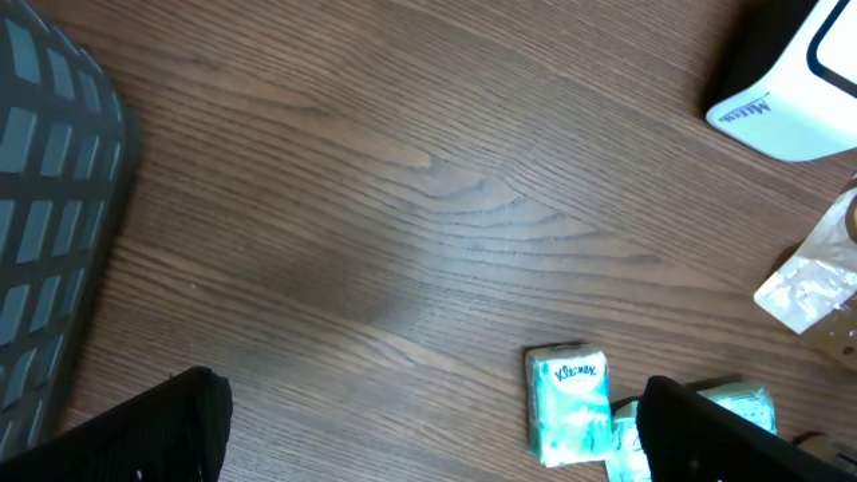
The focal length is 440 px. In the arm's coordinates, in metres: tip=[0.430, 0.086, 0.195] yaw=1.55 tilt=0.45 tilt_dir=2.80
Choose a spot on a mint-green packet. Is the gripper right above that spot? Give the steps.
Mint-green packet: at (567, 368)
Spot straight below the gripper: (382, 282)
Gap right in the image ~ 0.120 m
Gap up in the image ~ -0.055 m
Image right, in the arm's axes = (cos(yaw), sin(yaw)) = (cos(1.55), sin(1.55)) = (0.021, 1.000)
Image up, in the arm's axes = (-sin(yaw), cos(yaw)) = (-1.000, 0.021)
Move = gap right * image right + gap up * image up = 0.120 * (0.021, 1.000) + (-0.055) * (-1.000, 0.021) = (0.058, 0.119) m
Goal = tip + move = (0.430, 0.086) + (0.058, 0.119) = (0.488, 0.205) m
Length of the move = sqrt(0.058**2 + 0.119**2) = 0.132 m
Lined up (within 0.02 m)? 0.132 >= 0.02, so no
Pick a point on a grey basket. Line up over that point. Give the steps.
Grey basket: at (70, 146)
Spot straight below the gripper: (382, 282)
Gap right in the image ~ -0.138 m
Gap up in the image ~ 0.070 m
Image right, in the arm's axes = (cos(yaw), sin(yaw)) = (cos(1.55), sin(1.55)) = (0.021, 1.000)
Image up, in the arm's axes = (-sin(yaw), cos(yaw)) = (-1.000, 0.021)
Move = gap right * image right + gap up * image up = -0.138 * (0.021, 1.000) + 0.070 * (-1.000, 0.021) = (-0.073, -0.137) m
Goal = tip + move = (0.430, 0.086) + (-0.073, -0.137) = (0.357, -0.051) m
Length of the move = sqrt((-0.073)**2 + (-0.137)**2) = 0.155 m
Lined up before the move (within 0.02 m)? 0.155 >= 0.02, so no
